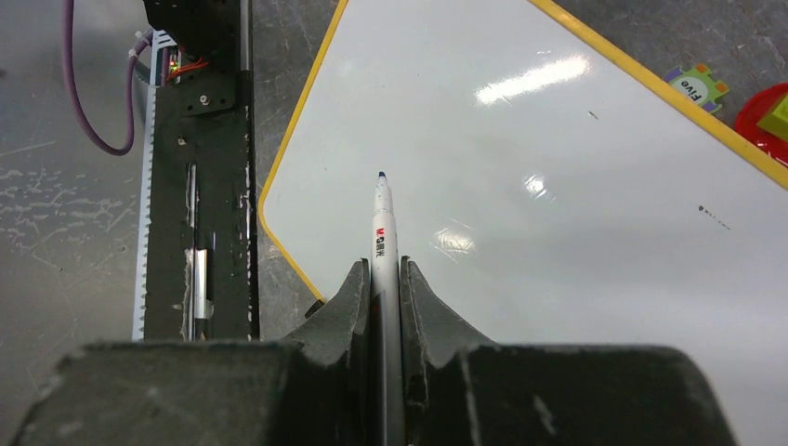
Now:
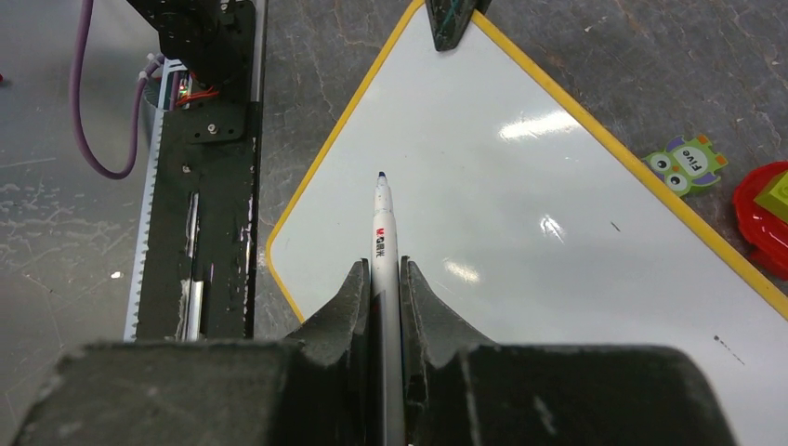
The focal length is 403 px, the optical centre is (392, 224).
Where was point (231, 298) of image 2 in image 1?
[235, 264]
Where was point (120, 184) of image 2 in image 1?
[119, 162]
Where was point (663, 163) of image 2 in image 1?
hidden
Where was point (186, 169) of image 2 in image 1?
[181, 142]
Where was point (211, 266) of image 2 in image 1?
[213, 234]
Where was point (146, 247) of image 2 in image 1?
[148, 221]
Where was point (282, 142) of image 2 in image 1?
[274, 108]
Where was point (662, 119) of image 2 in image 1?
[658, 53]
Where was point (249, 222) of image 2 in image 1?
[247, 189]
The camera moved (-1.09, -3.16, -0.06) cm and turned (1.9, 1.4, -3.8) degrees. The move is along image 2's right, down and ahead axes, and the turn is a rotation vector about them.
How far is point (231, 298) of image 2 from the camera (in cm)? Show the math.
Same point in image 1: (235, 264)
Lens distortion: small
With the camera's turn undone = (235, 264) rotated by (-1.9, -1.4, 3.8) degrees = (220, 267)
Parallax in y = 267 − 298 = -31 px
Pixels from centre = 267 − 224 = 43 px
Depth = (focal length × move down − pixels from centre × move ahead) / parallax = (403 × (-3.16) − 43 × (-0.06)) / (-31) = (-1273.48 − (-2.58)) / (-31) = -1270.9 / (-31) = 41.0 cm
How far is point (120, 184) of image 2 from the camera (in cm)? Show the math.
Same point in image 1: (119, 162)
Lens distortion: small
With the camera's turn undone = (119, 162) rotated by (-1.9, -1.4, 3.8) degrees = (110, 156)
Parallax in y = 156 − 184 = -28 px
Pixels from centre = 156 − 224 = -68 px
Depth = (focal length × move down − pixels from centre × move ahead) / parallax = (403 × (-3.16) − (-68) × (-0.06)) / (-28) = (-1273.48 − 4.08) / (-28) = -1277.56 / (-28) = 45.6 cm
